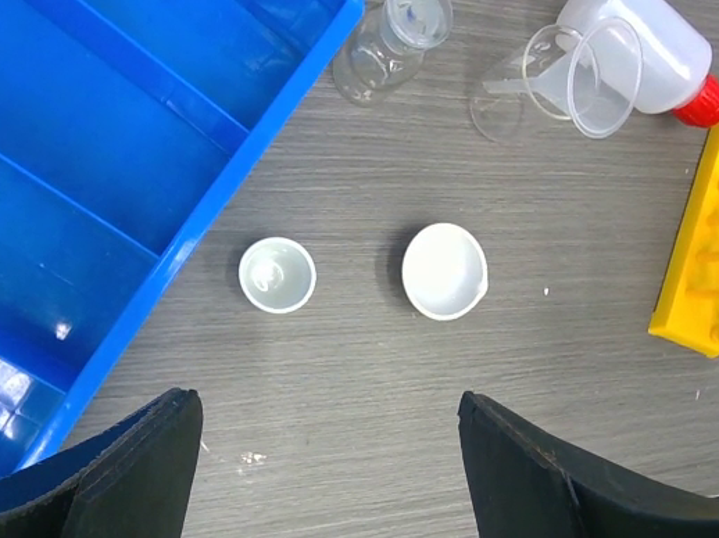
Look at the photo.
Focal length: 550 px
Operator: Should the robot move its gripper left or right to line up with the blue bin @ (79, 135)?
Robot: left
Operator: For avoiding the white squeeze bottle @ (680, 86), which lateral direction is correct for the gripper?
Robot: left
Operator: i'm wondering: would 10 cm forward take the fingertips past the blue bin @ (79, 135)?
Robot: nope
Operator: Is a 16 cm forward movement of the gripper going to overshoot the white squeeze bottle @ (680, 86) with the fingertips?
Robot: nope
